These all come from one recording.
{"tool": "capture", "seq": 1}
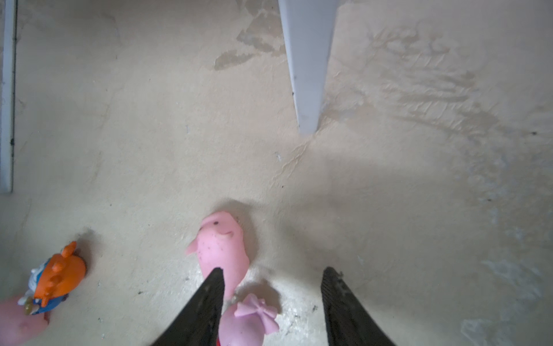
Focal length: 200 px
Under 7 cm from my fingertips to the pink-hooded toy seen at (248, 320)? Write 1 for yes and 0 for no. 1
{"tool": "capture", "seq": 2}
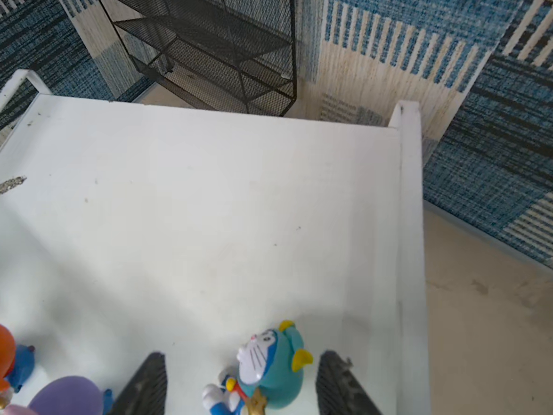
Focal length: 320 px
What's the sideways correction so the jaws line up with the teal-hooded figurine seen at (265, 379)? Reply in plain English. 1.1 cm right to line up with the teal-hooded figurine seen at (265, 379).
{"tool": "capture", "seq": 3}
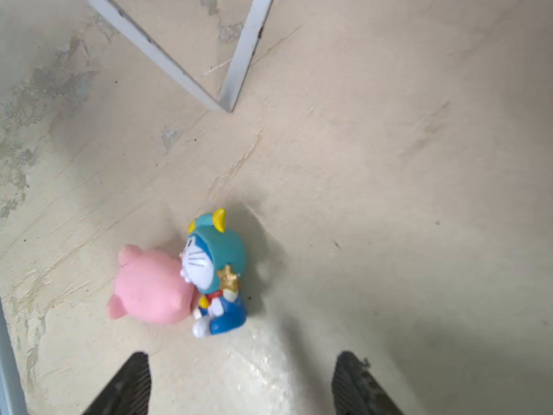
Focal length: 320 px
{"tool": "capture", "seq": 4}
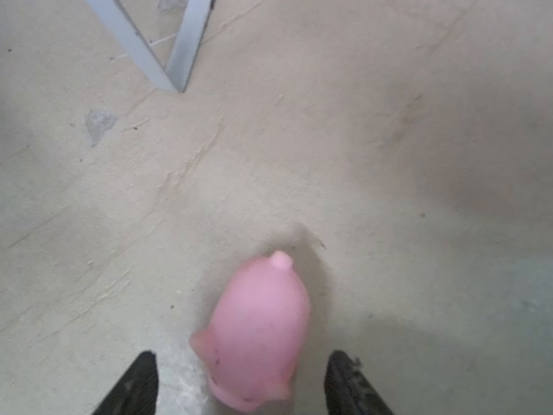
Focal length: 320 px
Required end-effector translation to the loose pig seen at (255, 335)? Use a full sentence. The fingertips need to go 0.5 cm right, 0.7 cm up and 0.7 cm forward.
